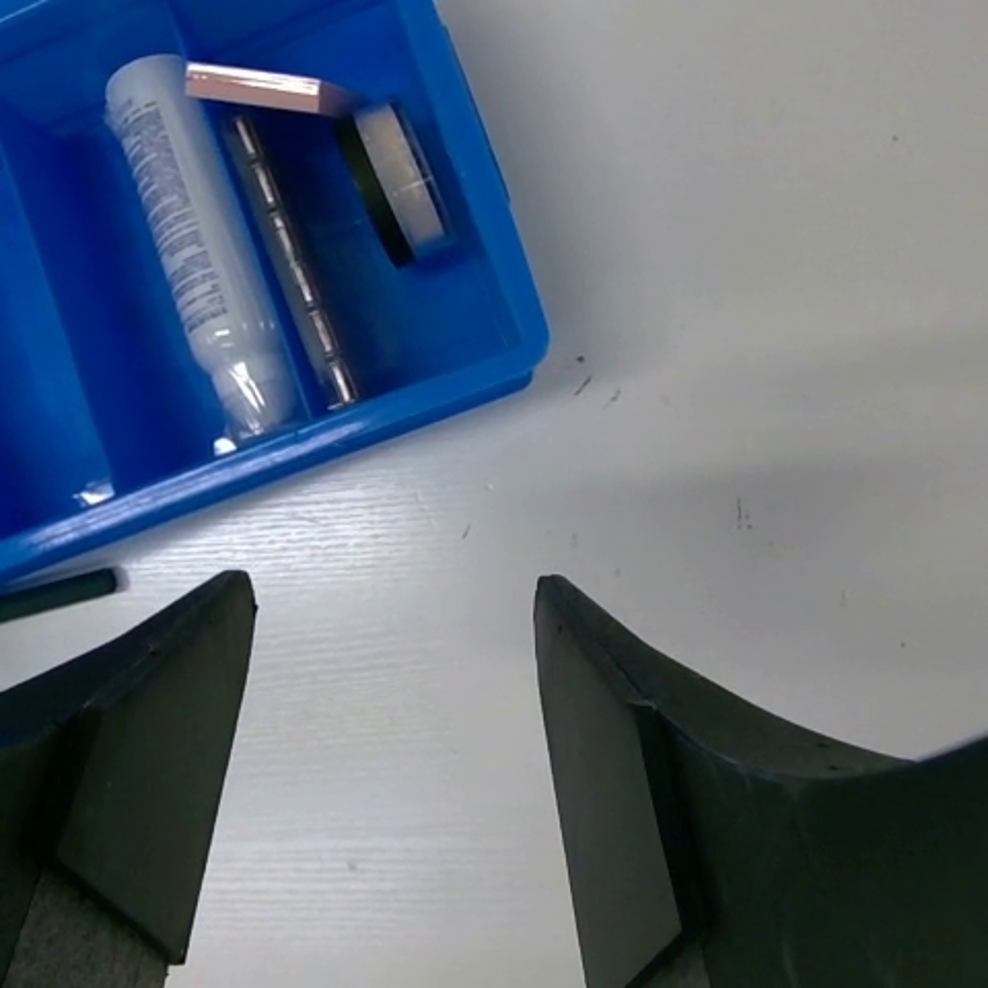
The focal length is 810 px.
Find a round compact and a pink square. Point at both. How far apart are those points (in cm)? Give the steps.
Round compact: at (400, 184), depth ~ 29.8 cm
Pink square: at (262, 87), depth ~ 28.8 cm
Offset in the image plane ~ 5.8 cm
Depth offset = 29.8 - 28.8 = 1.0 cm
Total distance = sqrt(offset in the image plane**2 + depth offset**2) = sqrt(5.8**2 + 1.0**2) = 5.9 cm
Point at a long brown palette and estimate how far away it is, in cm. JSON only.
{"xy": [291, 256], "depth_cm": 30.9}
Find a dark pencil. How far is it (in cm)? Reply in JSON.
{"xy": [15, 610], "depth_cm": 37.3}
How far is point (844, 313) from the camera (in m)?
0.34
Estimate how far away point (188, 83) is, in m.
0.29
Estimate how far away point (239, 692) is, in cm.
14.4
